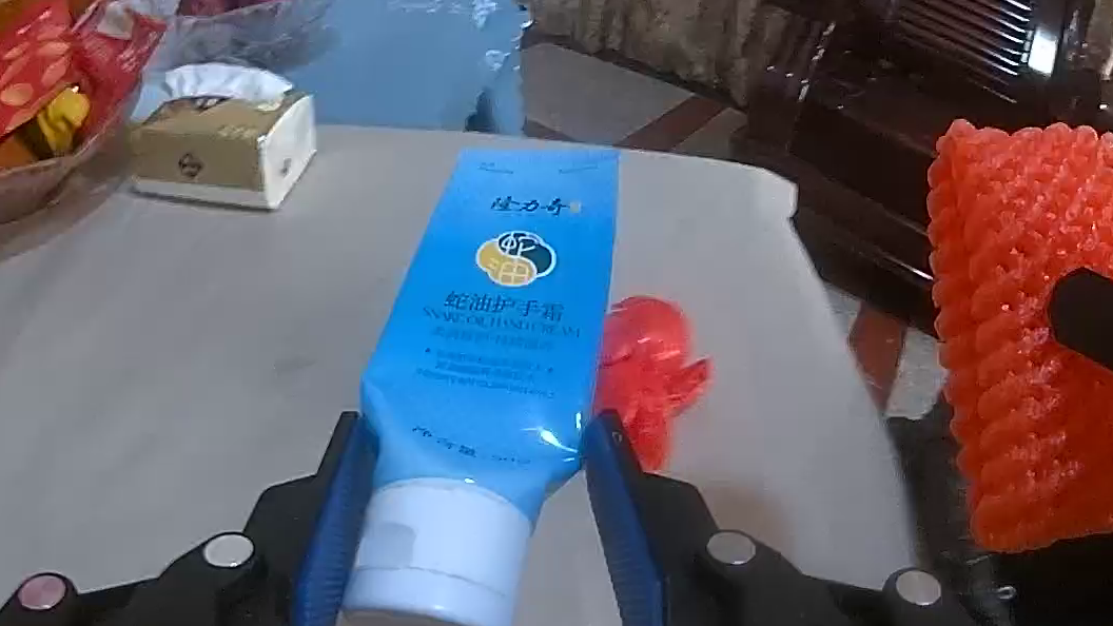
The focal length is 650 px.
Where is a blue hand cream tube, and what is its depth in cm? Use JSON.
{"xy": [500, 325], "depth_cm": 13.4}
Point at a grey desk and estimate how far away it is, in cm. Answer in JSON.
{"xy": [4, 388], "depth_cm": 28.1}
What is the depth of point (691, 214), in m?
0.449
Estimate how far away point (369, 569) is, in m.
0.087
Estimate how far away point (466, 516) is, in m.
0.094
